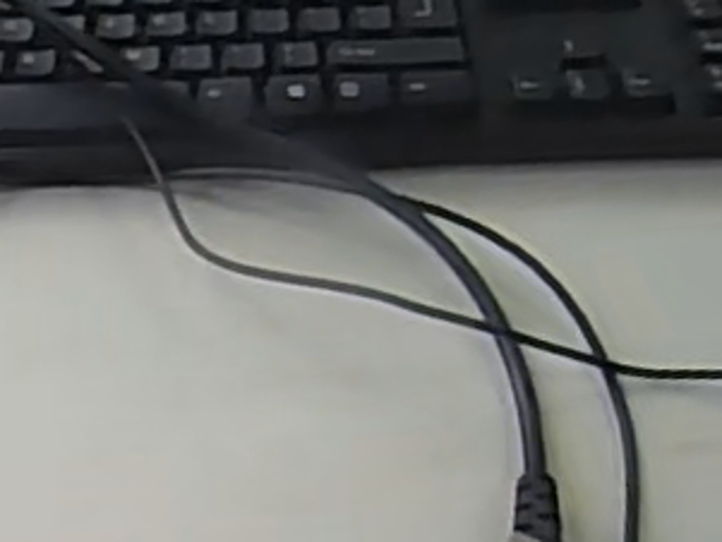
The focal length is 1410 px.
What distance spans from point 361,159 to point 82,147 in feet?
0.321

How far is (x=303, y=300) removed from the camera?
46.3 cm

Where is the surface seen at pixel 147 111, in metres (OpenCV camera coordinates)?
(-0.075, -0.056, 0.489)

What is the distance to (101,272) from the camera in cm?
46.6

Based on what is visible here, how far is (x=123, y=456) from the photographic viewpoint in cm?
41.8

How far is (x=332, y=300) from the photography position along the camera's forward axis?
46.4 cm

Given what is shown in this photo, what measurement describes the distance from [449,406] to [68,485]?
4.60 inches

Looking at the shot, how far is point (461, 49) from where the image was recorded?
20.14 inches

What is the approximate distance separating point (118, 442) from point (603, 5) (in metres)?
0.248

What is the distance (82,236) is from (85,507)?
10.8 cm

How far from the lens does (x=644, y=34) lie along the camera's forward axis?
523mm

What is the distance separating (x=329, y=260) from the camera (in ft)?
1.546

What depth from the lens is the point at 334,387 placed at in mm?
442

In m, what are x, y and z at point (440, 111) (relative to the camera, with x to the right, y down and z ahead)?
(0.027, -0.056, 0.496)

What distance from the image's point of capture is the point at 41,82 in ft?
1.626

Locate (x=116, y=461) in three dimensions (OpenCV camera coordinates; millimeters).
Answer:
(-72, 57, 417)
